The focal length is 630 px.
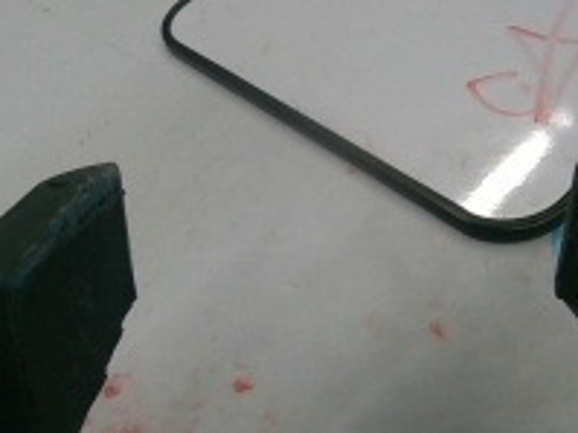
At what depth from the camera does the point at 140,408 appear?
145 millimetres

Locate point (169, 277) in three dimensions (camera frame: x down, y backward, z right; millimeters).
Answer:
(16, -166, -31)

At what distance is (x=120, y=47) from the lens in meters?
0.236

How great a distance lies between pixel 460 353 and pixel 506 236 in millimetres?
31

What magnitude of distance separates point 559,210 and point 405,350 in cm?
5.0

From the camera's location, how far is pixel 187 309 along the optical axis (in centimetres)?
15.9

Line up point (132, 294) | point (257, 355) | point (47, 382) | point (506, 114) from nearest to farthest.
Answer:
1. point (47, 382)
2. point (132, 294)
3. point (257, 355)
4. point (506, 114)

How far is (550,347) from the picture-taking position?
0.130m

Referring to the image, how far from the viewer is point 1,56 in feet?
0.828

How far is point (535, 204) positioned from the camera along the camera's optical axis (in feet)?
0.486

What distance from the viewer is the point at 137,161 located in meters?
0.196

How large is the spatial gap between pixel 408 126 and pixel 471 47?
35mm

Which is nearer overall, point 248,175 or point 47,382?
point 47,382

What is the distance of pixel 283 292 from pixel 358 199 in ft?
0.106

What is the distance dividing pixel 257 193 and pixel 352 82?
45 mm

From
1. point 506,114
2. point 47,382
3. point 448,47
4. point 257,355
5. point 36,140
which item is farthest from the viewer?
point 36,140

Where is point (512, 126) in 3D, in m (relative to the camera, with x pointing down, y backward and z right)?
(-0.023, -0.164, 0.059)

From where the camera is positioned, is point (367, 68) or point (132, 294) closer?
point (132, 294)

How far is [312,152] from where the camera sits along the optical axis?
0.179m

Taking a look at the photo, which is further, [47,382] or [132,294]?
[132,294]

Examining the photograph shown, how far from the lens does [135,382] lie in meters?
0.150

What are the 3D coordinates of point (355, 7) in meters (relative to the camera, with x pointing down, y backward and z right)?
(-0.069, -0.211, 0.022)

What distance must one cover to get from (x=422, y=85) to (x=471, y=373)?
0.087 meters
